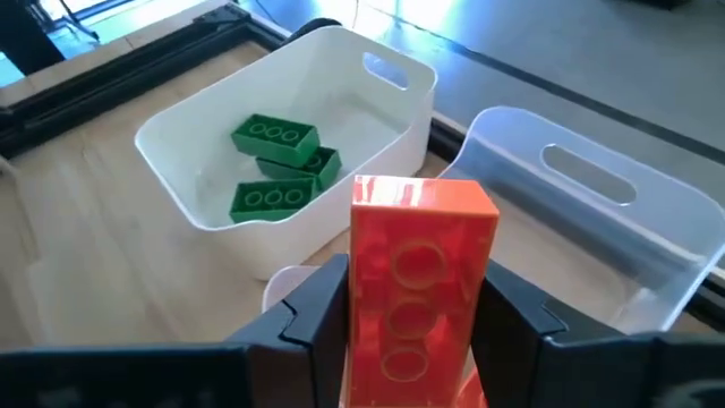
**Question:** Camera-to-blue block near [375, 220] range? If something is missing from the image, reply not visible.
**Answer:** not visible

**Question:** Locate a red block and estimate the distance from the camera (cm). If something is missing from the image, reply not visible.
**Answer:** [421, 272], 8.0 centimetres

